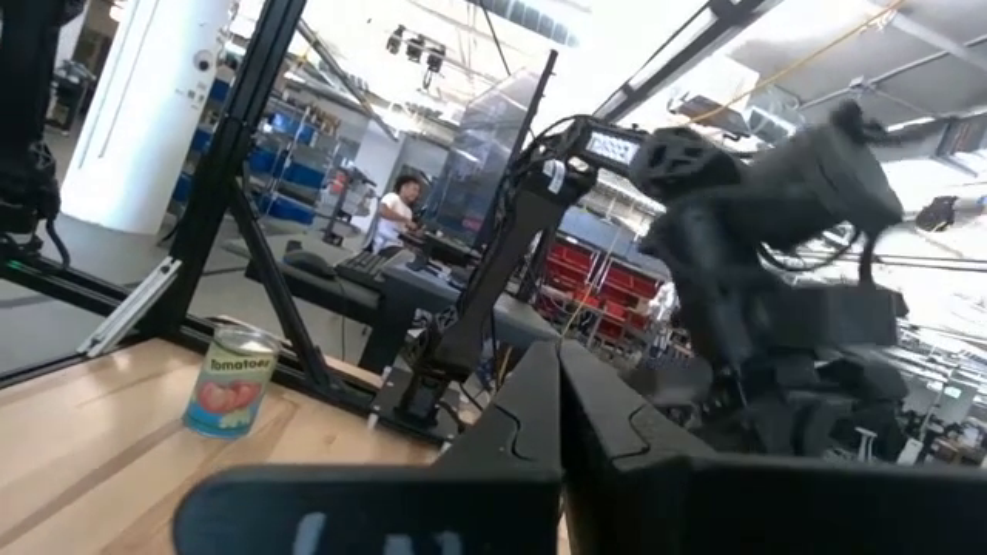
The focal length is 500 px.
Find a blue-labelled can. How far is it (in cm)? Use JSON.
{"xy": [241, 355], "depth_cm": 50.1}
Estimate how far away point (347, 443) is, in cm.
60.3
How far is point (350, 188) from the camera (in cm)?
477.0
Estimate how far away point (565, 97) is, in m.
4.400
